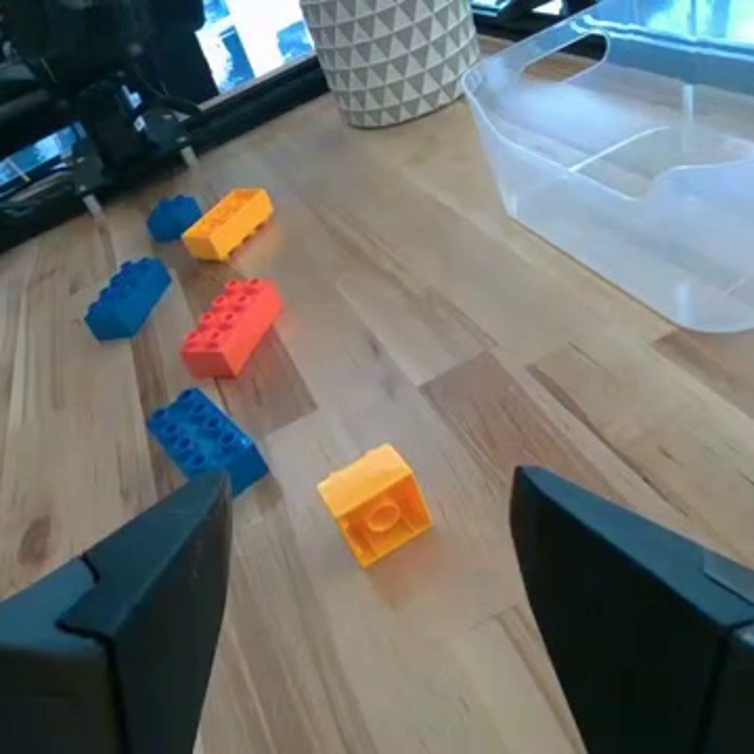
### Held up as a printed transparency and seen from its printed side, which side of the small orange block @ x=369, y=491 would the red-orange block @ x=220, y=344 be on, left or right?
left

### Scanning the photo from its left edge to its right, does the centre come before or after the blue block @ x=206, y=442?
after

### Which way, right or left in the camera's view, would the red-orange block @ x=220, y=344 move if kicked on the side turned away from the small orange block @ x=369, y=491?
right

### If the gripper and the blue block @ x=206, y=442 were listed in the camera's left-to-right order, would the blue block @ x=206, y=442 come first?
yes

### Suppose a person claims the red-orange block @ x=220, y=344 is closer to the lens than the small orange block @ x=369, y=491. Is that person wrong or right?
wrong

